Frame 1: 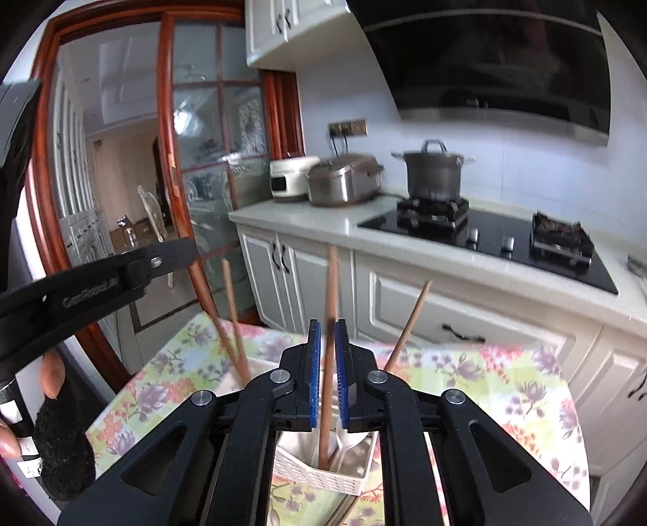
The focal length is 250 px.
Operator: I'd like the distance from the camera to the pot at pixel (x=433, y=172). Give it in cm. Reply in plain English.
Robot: Around 68.0 centimeters.
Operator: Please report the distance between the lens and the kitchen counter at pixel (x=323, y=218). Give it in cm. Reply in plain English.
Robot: I'd estimate 90.1 centimeters.
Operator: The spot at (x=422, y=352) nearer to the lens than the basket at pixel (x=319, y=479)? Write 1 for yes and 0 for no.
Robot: 0
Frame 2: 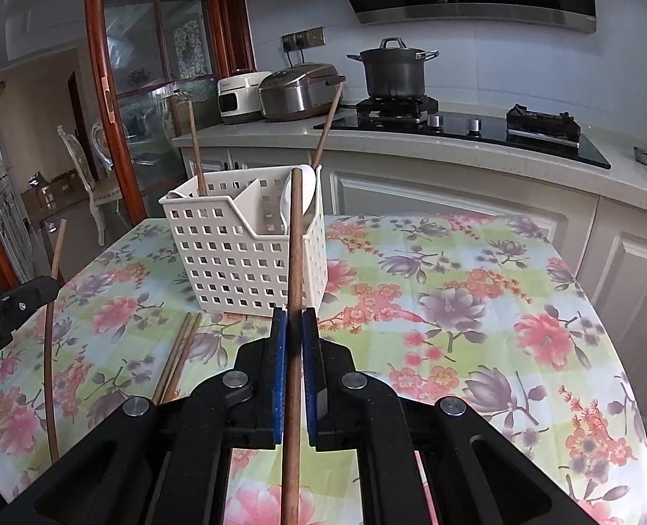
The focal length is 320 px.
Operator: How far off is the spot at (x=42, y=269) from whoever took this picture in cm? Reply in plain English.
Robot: It's 201.4 centimeters away.
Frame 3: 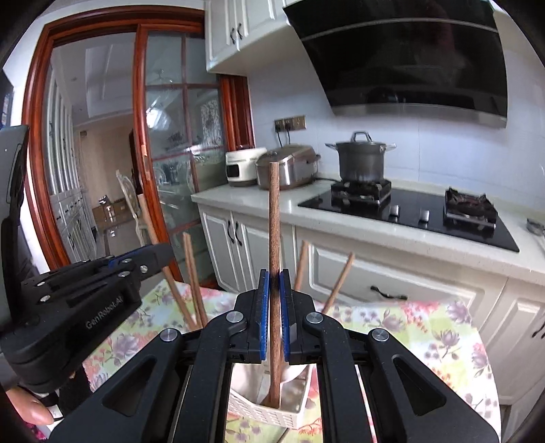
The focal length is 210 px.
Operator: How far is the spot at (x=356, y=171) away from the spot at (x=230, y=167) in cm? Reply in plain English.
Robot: The distance is about 77.3 centimeters.
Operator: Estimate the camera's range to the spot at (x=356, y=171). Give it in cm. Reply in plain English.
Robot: I'd estimate 73.2 centimeters.
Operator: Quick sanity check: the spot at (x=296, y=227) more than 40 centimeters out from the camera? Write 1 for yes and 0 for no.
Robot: 1
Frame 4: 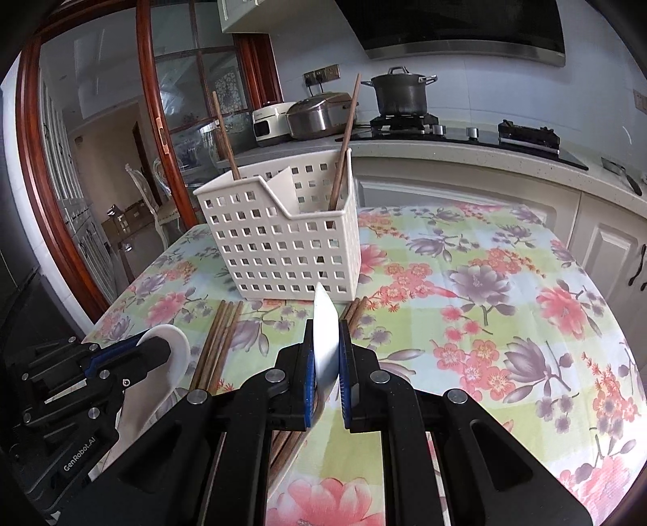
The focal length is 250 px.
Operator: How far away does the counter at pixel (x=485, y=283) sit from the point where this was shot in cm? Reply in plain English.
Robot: Looks like 25.1 centimeters.
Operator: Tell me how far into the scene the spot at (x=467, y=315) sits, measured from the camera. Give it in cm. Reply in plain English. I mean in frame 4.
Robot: 22.1 centimeters from the camera.
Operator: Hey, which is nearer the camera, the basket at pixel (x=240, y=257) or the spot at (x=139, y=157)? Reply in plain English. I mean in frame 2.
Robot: The closer one is the basket at pixel (x=240, y=257).
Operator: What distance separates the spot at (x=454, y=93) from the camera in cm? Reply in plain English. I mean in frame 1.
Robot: Roughly 66.1 centimeters from the viewpoint.
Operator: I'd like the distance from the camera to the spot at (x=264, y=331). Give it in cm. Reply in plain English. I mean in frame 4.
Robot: Estimated at 25.5 centimeters.
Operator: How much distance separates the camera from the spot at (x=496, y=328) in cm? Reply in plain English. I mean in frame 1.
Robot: Approximately 49.7 centimeters.
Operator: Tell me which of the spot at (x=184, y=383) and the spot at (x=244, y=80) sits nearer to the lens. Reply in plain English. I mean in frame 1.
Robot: That would be the spot at (x=184, y=383).
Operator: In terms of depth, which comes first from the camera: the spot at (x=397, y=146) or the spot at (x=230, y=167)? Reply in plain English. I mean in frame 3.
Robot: It's the spot at (x=397, y=146).
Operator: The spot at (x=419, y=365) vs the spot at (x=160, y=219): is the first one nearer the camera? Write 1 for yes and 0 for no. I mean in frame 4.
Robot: 1
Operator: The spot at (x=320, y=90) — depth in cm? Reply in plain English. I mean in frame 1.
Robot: Estimated at 120.3 centimeters.
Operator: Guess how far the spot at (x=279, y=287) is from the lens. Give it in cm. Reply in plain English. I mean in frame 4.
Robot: I'd estimate 27.5 centimeters.
